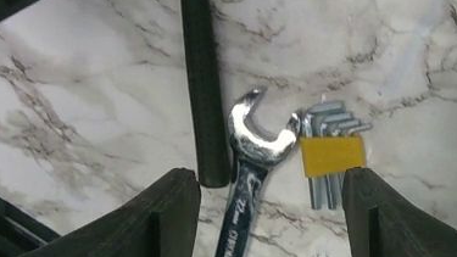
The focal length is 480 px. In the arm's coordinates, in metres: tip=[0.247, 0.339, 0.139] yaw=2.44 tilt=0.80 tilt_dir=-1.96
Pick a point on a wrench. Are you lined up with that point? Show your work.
Wrench: pixel (258, 152)
Spot straight below the gripper: (345, 126)
Gap right in the picture ≈ -0.049 m
Gap up in the picture ≈ -0.016 m
Picture right, in the arm's axes = (cos(yaw), sin(yaw)) = (cos(2.44), sin(2.44)) = (-0.764, 0.645)
Picture up, in the arm's axes = (-sin(yaw), cos(yaw)) = (-0.645, -0.764)
Move = gap right × picture right + gap up × picture up = -0.049 × (-0.764, 0.645) + (-0.016) × (-0.645, -0.764) = (0.048, -0.019) m
New position = tip + move = (0.247, 0.339) + (0.048, -0.019) = (0.295, 0.320) m
Distance to move = √(0.048² + (-0.019)²) = 0.052 m
Lined up (within 0.02 m)? 0.052 ≥ 0.02, so no
